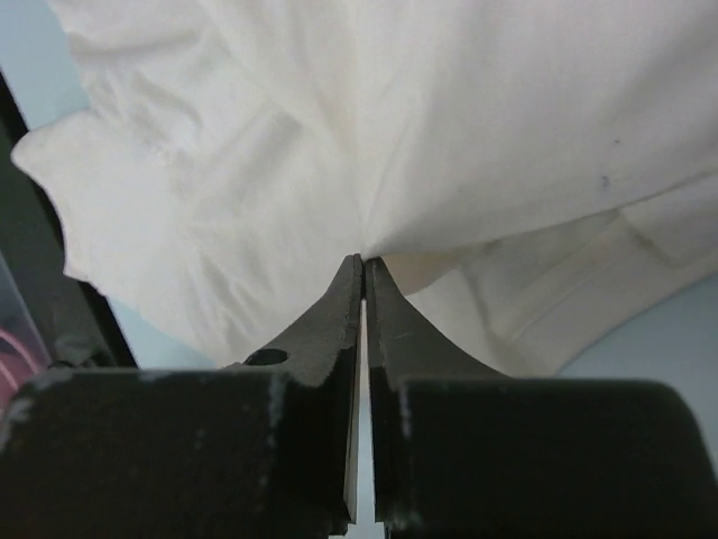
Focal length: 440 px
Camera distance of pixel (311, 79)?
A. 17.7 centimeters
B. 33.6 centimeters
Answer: A
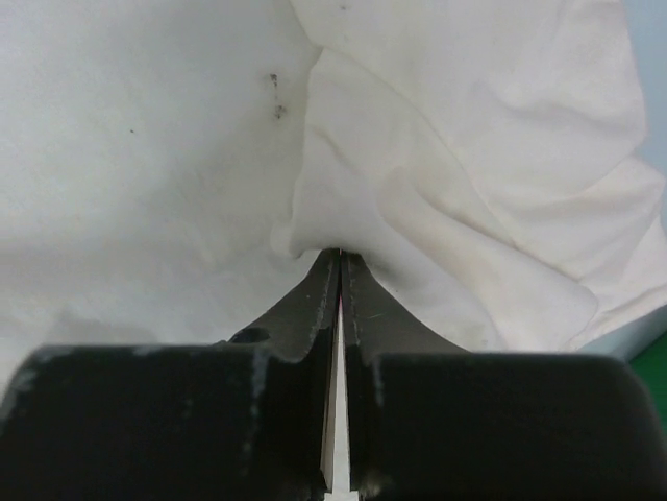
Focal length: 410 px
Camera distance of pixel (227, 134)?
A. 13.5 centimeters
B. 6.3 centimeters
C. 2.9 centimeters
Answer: A
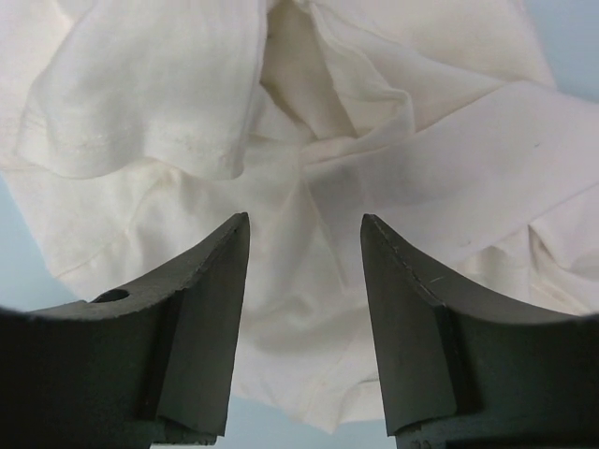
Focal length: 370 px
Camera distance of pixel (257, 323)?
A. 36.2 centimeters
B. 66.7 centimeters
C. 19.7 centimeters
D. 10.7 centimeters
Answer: C
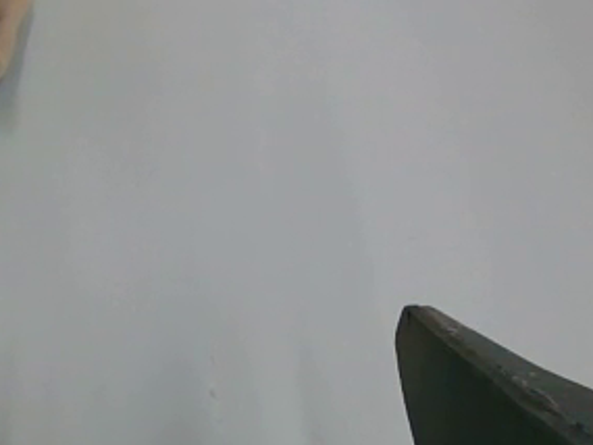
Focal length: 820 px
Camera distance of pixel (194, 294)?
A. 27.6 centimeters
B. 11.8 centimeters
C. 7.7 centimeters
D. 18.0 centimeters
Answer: A
